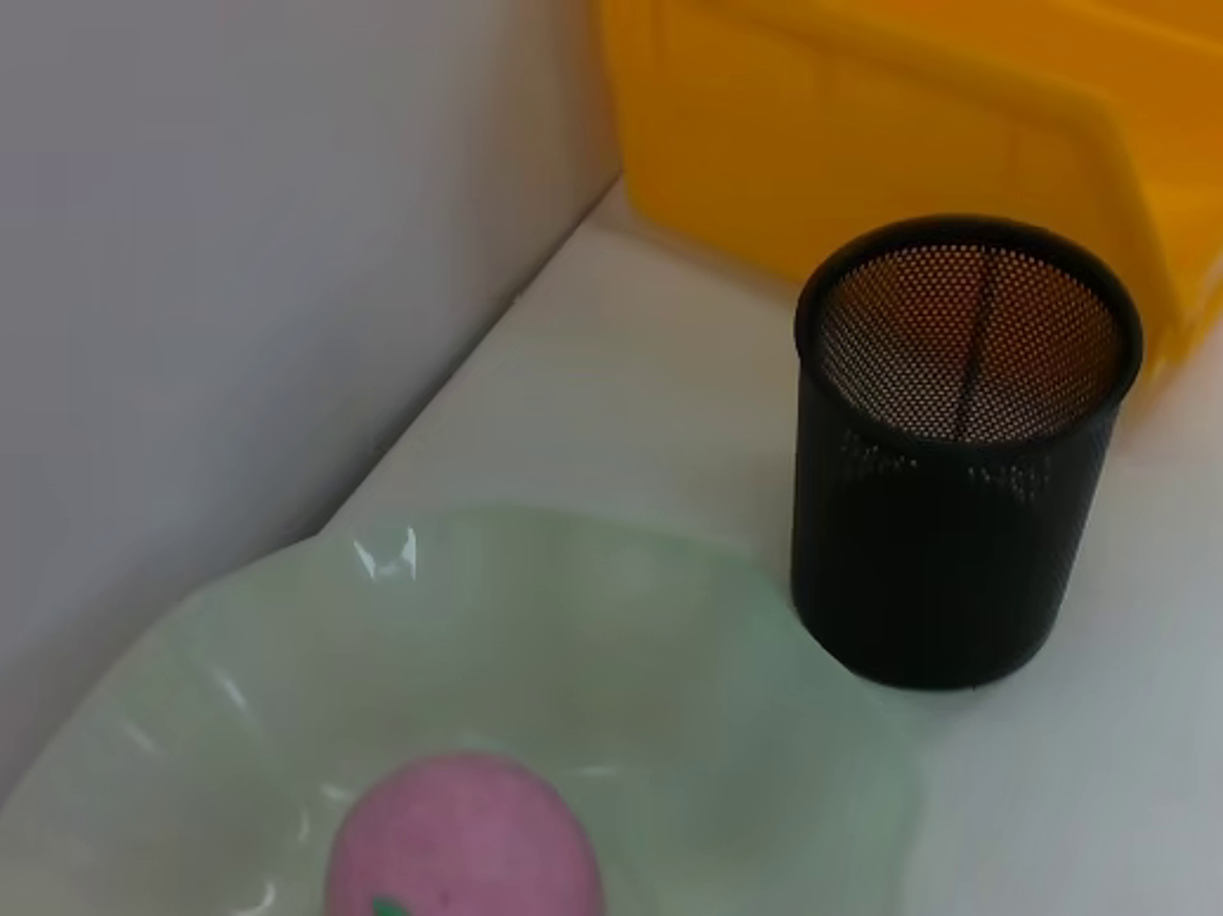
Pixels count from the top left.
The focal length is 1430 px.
To slide the plate at (128,780) toward the centre of the photo, which side of it should you push on, left or right?
Left.
Copying the photo's arrangement of the peach at (463,900) and the trash can at (943,544) onto a shelf, which side would the peach at (463,900) occupy, left or right?
Left.
If the trash can at (943,544) rolls and bumps the peach at (463,900), does the peach at (463,900) get pushed right or left as the camera sees it?
Left.
Within the frame, could more equal-width items be lined up side by side to the right of the plate at (128,780) than to its left?
Yes.
